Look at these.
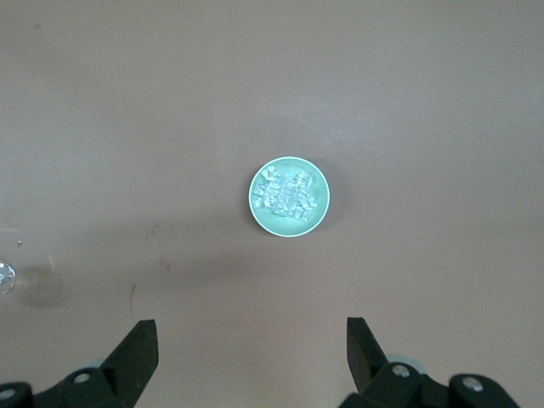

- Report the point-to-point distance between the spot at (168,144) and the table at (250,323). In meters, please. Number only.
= 0.368
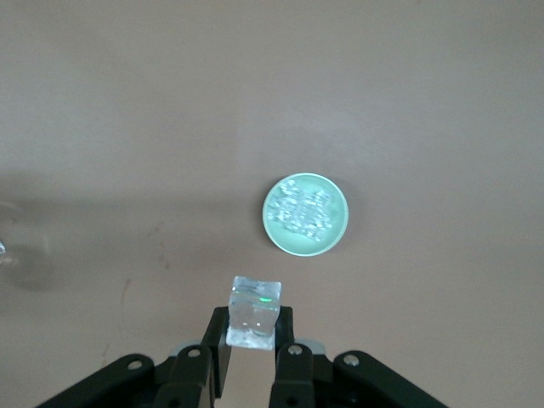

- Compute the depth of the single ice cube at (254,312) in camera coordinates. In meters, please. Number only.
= 0.143
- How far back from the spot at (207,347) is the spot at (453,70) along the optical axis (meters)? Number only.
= 0.427
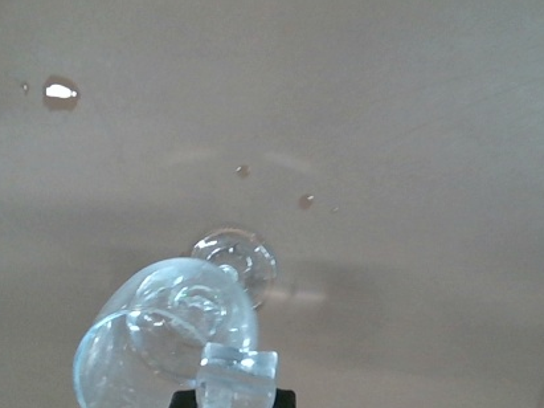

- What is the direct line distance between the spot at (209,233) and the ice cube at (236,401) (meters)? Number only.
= 0.264
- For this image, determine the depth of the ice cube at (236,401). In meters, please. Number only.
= 0.141
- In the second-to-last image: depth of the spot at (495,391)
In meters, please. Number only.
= 0.624
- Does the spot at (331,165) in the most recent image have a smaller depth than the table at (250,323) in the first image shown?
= yep
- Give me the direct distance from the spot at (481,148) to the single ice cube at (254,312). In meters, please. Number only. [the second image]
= 0.578
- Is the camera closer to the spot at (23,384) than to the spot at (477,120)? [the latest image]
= nope
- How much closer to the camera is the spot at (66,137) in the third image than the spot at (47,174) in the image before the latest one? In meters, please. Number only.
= 0.164
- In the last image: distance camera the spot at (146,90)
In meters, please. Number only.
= 0.395
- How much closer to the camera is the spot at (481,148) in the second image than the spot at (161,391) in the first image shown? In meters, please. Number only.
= 0.086
